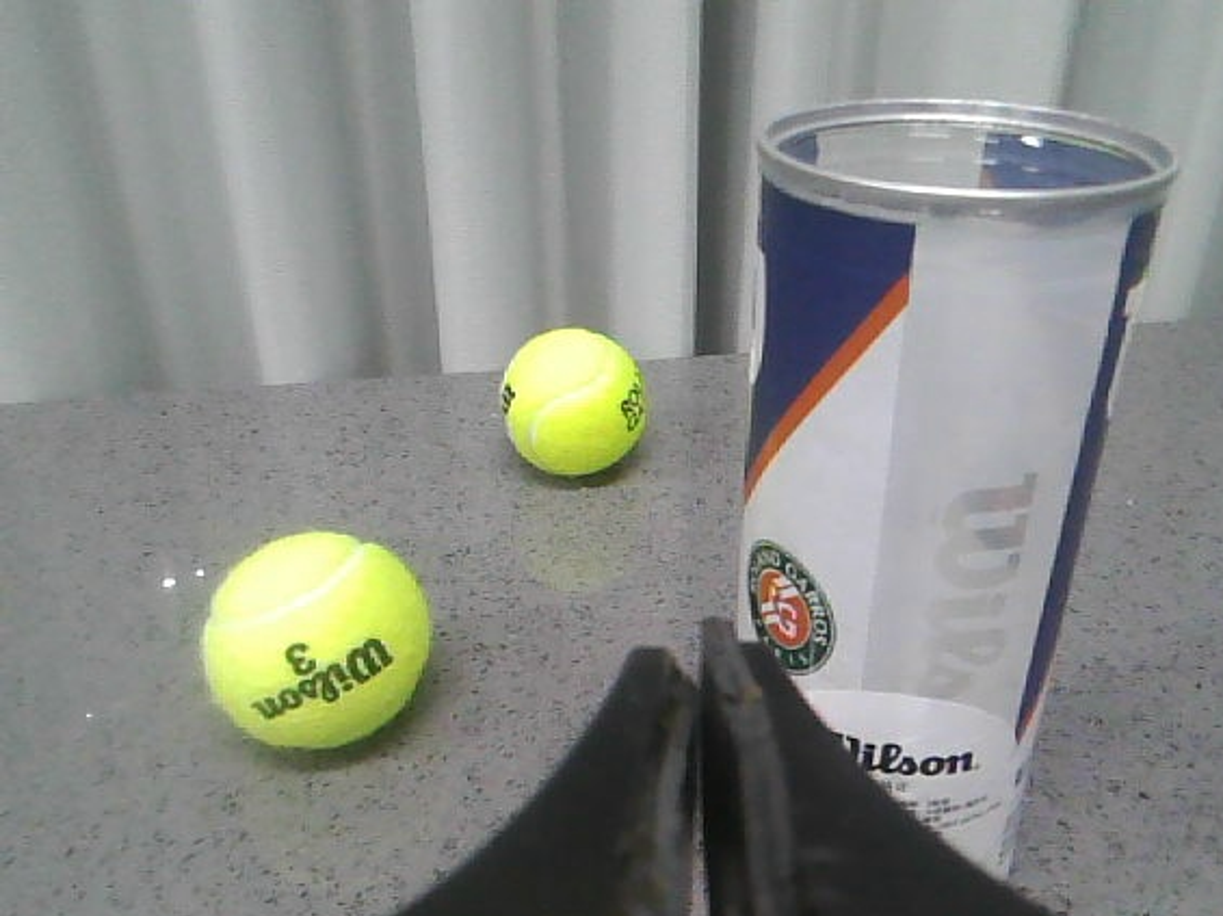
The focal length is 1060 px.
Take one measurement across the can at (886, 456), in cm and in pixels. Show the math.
Physical size ≈ 6.5 cm
Edges: (752, 424), (1084, 504)
Apparent size = sqrt((1084 - 752)^2 + (504 - 424)^2) = 342 px
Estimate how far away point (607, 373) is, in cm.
47.0
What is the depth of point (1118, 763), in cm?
34.5
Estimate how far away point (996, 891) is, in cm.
6.7
